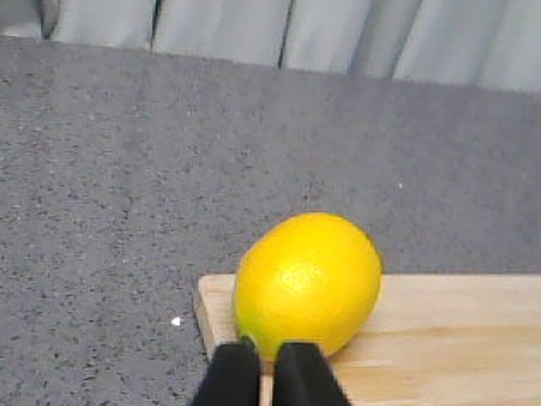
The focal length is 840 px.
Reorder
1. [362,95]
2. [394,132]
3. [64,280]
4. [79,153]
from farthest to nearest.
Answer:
[362,95] > [394,132] > [79,153] > [64,280]

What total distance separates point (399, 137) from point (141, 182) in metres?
0.248

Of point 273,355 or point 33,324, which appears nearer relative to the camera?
point 273,355

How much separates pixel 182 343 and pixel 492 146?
397mm

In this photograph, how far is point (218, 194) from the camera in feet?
1.876

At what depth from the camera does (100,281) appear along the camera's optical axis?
1.544 feet

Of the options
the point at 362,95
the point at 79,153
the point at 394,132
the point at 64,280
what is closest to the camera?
the point at 64,280

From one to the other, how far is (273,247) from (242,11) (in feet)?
1.218

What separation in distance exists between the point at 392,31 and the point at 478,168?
0.589ft

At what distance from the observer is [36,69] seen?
654 millimetres

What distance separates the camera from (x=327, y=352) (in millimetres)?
407

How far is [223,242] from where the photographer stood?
528 mm

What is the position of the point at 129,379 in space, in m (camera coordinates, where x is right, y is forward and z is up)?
(-0.069, 0.418, -0.086)

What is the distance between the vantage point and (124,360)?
16.84 inches

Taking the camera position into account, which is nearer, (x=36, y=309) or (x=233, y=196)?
(x=36, y=309)

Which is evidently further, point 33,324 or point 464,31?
point 464,31

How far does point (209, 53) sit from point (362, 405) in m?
0.416

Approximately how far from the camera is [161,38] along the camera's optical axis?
73.1 cm

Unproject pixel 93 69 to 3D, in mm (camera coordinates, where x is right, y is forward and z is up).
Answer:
(-143, 677, 108)

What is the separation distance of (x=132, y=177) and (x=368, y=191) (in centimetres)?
17.6

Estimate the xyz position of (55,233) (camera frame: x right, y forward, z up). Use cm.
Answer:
(-12.6, 49.6, -1.8)

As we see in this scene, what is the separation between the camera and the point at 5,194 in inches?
20.29

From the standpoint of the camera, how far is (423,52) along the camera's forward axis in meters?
0.803
